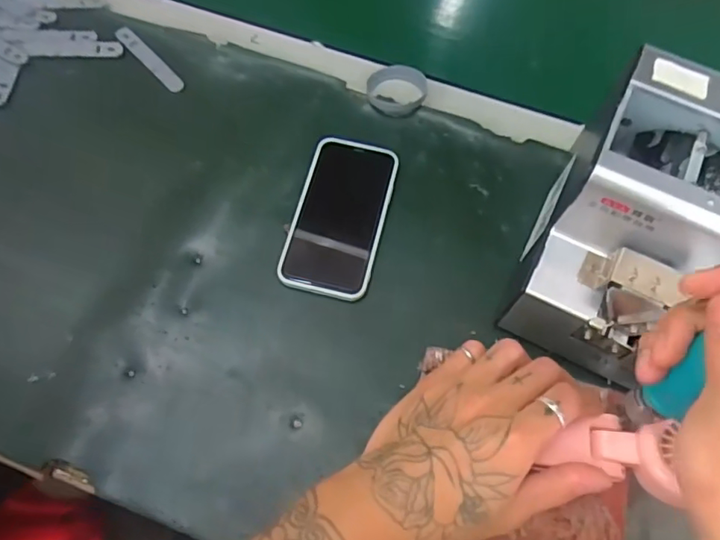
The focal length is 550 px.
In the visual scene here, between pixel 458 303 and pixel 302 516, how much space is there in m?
0.208

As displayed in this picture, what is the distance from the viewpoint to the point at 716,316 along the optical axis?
0.216 meters

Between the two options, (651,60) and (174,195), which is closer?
(651,60)

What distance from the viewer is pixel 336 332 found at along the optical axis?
0.436 metres

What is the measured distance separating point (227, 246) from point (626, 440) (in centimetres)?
32.4

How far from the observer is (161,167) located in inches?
18.92

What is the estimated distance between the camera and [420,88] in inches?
20.43

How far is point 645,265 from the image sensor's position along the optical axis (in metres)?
0.347

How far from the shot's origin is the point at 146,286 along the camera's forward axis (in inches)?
17.22

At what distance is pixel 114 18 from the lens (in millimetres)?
540

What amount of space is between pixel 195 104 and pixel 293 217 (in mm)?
154

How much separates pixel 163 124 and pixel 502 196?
0.313 m

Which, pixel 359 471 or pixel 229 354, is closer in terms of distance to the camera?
pixel 359 471

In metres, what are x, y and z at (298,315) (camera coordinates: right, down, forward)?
(-0.050, 0.037, 0.440)

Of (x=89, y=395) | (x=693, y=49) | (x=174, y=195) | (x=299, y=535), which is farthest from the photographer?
(x=693, y=49)

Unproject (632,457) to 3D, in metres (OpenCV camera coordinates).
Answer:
(0.170, 0.117, 0.341)

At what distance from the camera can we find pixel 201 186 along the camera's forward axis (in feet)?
1.565

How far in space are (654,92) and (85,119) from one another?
1.520 feet

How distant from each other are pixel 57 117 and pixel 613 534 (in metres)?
0.549

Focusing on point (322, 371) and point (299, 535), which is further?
point (322, 371)

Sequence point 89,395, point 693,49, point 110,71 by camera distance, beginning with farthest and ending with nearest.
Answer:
point 693,49, point 110,71, point 89,395

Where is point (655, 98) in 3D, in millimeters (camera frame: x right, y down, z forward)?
(196, -113, 363)

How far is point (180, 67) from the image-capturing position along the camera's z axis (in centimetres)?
52.1
